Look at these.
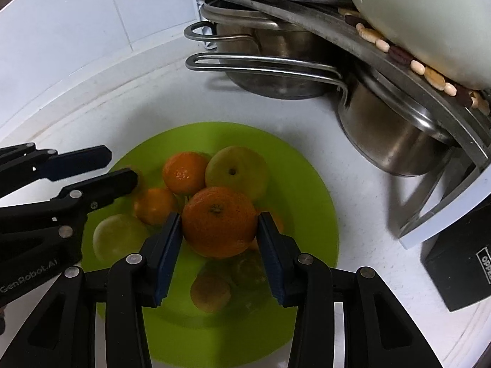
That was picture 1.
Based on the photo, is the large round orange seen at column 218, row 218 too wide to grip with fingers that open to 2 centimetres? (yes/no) yes
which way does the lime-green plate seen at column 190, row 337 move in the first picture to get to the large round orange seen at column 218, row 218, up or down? up
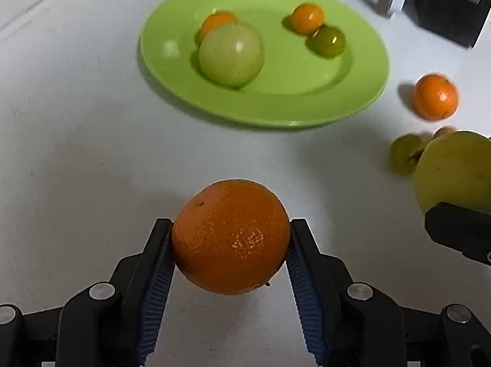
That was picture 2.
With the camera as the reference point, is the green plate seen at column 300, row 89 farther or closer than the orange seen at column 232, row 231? farther
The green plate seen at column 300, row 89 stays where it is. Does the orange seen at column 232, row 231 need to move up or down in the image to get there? up
